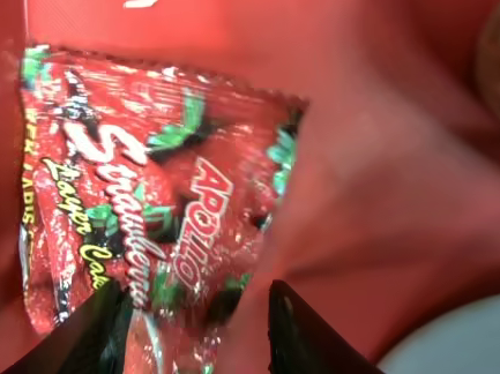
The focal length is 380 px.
Looking at the gripper, is the red tray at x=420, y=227 off to its left or its right? Answer: right
What's the approach-axis offset to the red tray from the fingertips? I need it in mm. Answer: 13
Are my fingertips within 30 mm of the red wrapper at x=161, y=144? Return a boolean. Answer: false
Report the red tray's offset above or below the gripper's aim line in the tool frame. I need it in mm. Positive means down. Answer: -13
